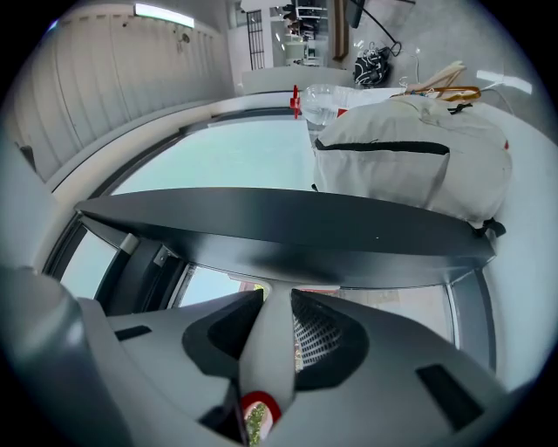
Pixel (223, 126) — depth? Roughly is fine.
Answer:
Around 127 centimeters.
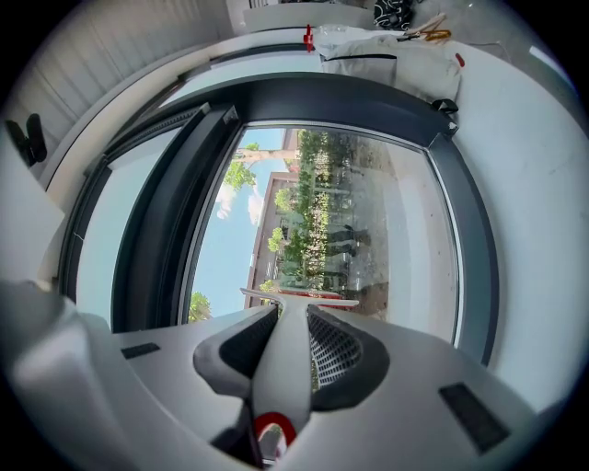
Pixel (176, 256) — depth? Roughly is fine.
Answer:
Around 20 centimeters.
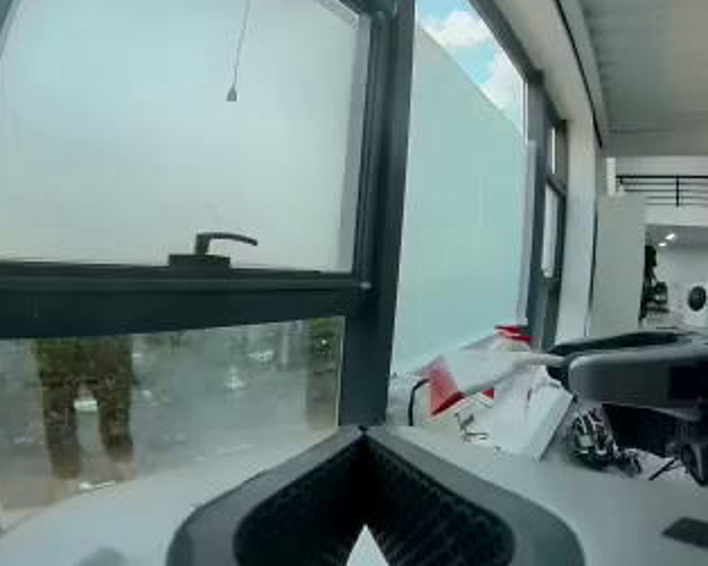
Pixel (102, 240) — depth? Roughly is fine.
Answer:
Around 47 centimeters.
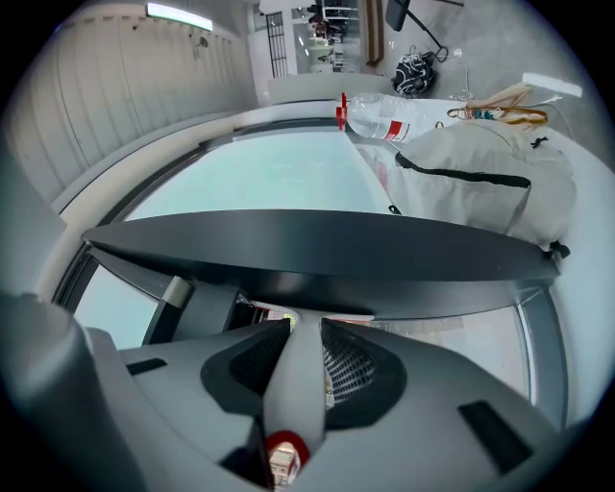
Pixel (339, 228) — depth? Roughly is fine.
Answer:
Around 13 centimeters.
